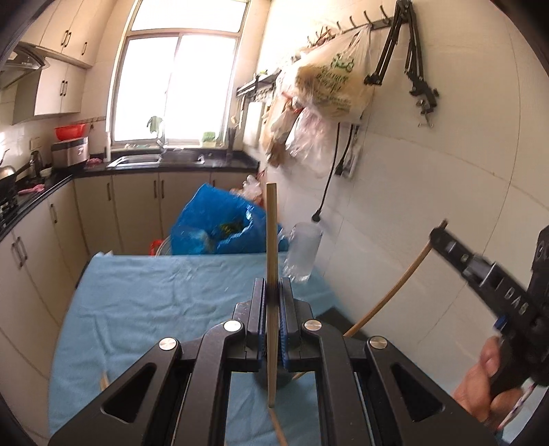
[request] Please tell me the depth of pixel x=108, y=163 as seen from the camera. [feet] Roughly is fine.
[reply] 4 ft.
[request] If I drew a straight line from pixel x=411, y=200 to pixel x=219, y=187, how long would it be? [feet] Roughly is fine.
[reply] 4 ft.
[request] What's the camera depth reading for pixel x=222, y=86? [feet] Roughly is fine.
[reply] 5 ft.
[request] the camera and pixel x=225, y=131 more than 10 ft apart? True or false?
[reply] False.
